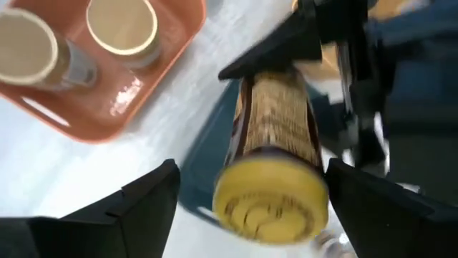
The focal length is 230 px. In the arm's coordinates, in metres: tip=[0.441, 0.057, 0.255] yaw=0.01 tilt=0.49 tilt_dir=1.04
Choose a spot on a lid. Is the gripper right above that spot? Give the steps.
Lid: pixel (272, 201)
Going straight down, the gripper lands at: (252, 171)
Error right in the image ~ 0.001 m
Error up in the image ~ -0.010 m
Image right, in the arm's axes = (cos(yaw), sin(yaw)) = (cos(0.01), sin(0.01)) = (1.000, 0.010)
Image up, in the arm's axes = (-sin(yaw), cos(yaw)) = (-0.010, 1.000)
Move = error right * image right + error up * image up = 0.001 * (1.000, 0.010) + (-0.010) * (-0.010, 1.000) = (0.001, -0.010) m
Goal = tip + move = (0.441, 0.057) + (0.001, -0.010) = (0.442, 0.047) m
Distance to move = sqrt(0.001**2 + (-0.010)**2) = 0.010 m
Lined up (within 0.02 m)? 0.010 < 0.02, so yes
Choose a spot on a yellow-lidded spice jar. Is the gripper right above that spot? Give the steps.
Yellow-lidded spice jar: pixel (275, 136)
Going straight down, the gripper lands at: (252, 171)
Error right in the image ~ 0.007 m
Error up in the image ~ 0.016 m
Image right, in the arm's axes = (cos(yaw), sin(yaw)) = (cos(0.01), sin(0.01)) = (1.000, 0.010)
Image up, in the arm's axes = (-sin(yaw), cos(yaw)) = (-0.010, 1.000)
Move = error right * image right + error up * image up = 0.007 * (1.000, 0.010) + 0.016 * (-0.010, 1.000) = (0.007, 0.016) m
Goal = tip + move = (0.441, 0.057) + (0.007, 0.016) = (0.448, 0.073) m
Distance to move = sqrt(0.007**2 + 0.016**2) = 0.017 m
Lined up (within 0.02 m)? 0.017 < 0.02, so yes
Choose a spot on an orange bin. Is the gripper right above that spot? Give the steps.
Orange bin: pixel (107, 117)
Going straight down, the gripper lands at: (252, 171)
Error right in the image ~ -0.116 m
Error up in the image ~ 0.049 m
Image right, in the arm's axes = (cos(yaw), sin(yaw)) = (cos(0.01), sin(0.01)) = (1.000, 0.010)
Image up, in the arm's axes = (-sin(yaw), cos(yaw)) = (-0.010, 1.000)
Move = error right * image right + error up * image up = -0.116 * (1.000, 0.010) + 0.049 * (-0.010, 1.000) = (-0.116, 0.048) m
Goal = tip + move = (0.441, 0.057) + (-0.116, 0.048) = (0.325, 0.105) m
Distance to move = sqrt((-0.116)**2 + 0.048**2) = 0.126 m
Lined up (within 0.02 m)? 0.126 >= 0.02, so no
